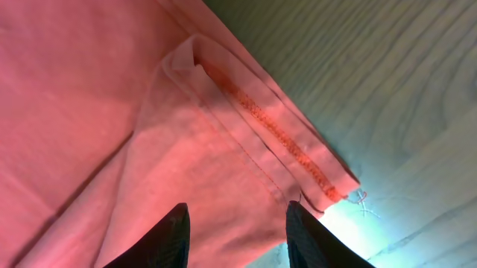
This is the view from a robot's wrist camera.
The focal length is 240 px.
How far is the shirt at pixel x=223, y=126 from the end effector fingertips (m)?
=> About 0.071 metres.
